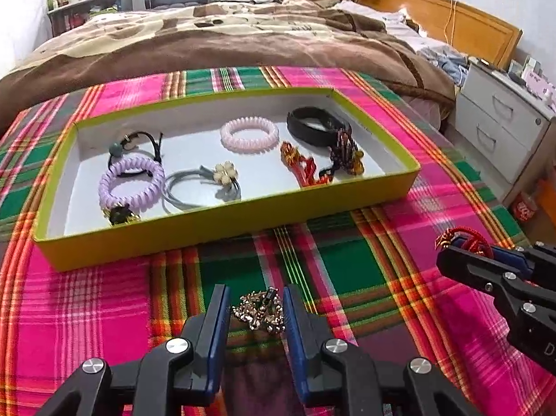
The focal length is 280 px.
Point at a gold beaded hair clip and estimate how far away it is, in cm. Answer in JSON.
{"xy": [259, 311], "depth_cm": 14.0}
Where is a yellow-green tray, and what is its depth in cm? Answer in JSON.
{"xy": [180, 232], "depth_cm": 15.8}
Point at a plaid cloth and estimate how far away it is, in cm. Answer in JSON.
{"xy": [34, 334], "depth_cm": 12.0}
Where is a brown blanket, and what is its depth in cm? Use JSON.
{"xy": [216, 34], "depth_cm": 75.4}
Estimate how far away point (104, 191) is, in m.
0.188
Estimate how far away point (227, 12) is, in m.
1.080
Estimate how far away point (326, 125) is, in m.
0.273
